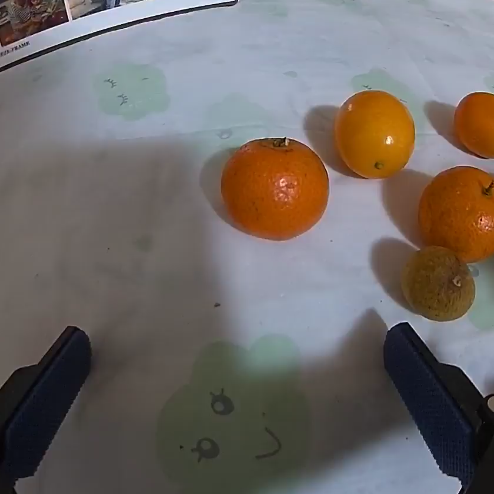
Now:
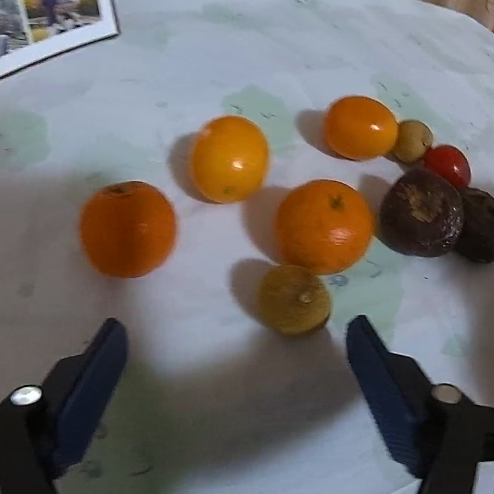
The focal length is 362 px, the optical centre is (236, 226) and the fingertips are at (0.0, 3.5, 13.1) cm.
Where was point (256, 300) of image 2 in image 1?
[401, 280]
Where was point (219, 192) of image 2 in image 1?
[367, 165]
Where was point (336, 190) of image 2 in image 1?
[485, 178]
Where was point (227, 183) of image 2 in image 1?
[378, 157]
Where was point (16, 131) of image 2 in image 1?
[130, 80]
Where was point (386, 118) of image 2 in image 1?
out of view
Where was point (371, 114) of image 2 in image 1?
out of view
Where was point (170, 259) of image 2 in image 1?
[314, 227]
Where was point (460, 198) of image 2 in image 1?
out of view
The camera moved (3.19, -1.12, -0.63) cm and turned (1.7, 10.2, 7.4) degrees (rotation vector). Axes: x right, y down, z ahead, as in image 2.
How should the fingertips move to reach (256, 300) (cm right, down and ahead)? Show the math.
Same point in image 1: (401, 280)
Lens distortion: too large to triangulate
Depth ≈ 14.0 cm
Right of the camera = (x - centre x) × depth / focal length = (256 - 236) × 14.0 / 362 = 0.8 cm
Down from the camera = (y - centre y) × depth / focal length = (300 - 226) × 14.0 / 362 = 2.9 cm
Offset = (right, down, depth) - fingertips = (0.8, 2.9, 14.0) - (0.0, 3.5, 13.1) = (0.8, -0.6, 0.9) cm
Is that point where the fingertips would close? maybe
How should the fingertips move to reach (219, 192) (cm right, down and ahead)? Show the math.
Same point in image 1: (367, 165)
Lens distortion: too large to triangulate
Depth ≈ 15.5 cm
Right of the camera = (x - centre x) × depth / focal length = (219 - 236) × 15.5 / 362 = -0.7 cm
Down from the camera = (y - centre y) × depth / focal length = (192 - 226) × 15.5 / 362 = -1.5 cm
Offset = (right, down, depth) - fingertips = (-0.7, -1.5, 15.5) - (0.0, 3.5, 13.1) = (-0.7, -5.0, 2.4) cm
Is that point where the fingertips would close? no
